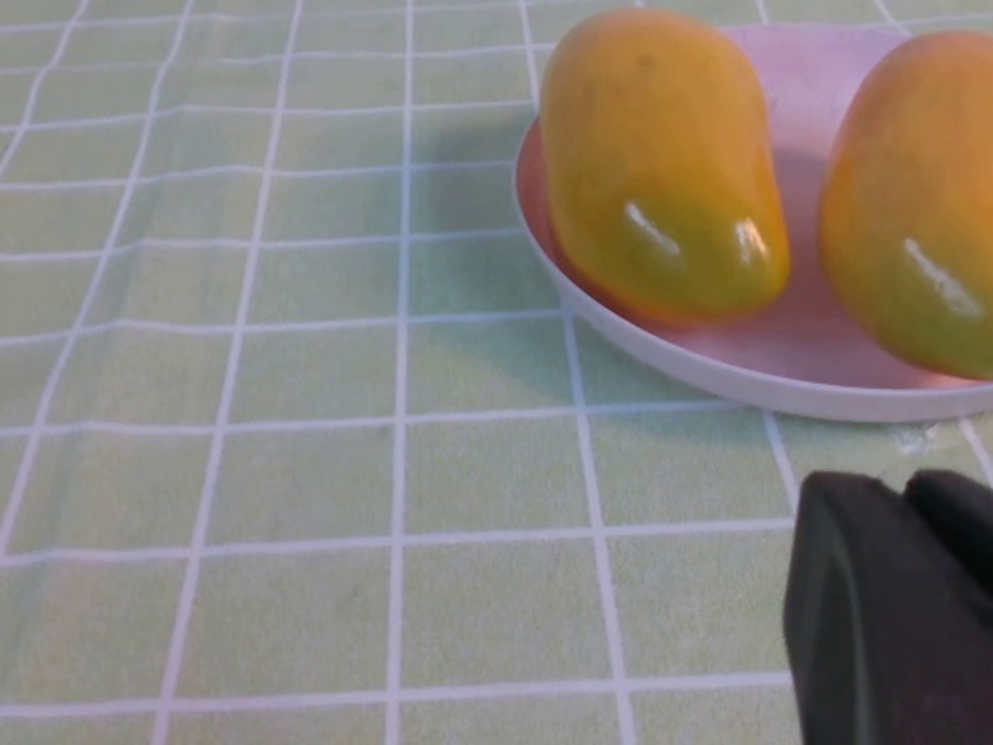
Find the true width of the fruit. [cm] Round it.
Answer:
Around 6 centimeters.
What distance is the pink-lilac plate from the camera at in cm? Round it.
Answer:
Around 27 centimeters.
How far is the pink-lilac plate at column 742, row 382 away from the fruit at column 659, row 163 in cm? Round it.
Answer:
Around 6 centimeters.
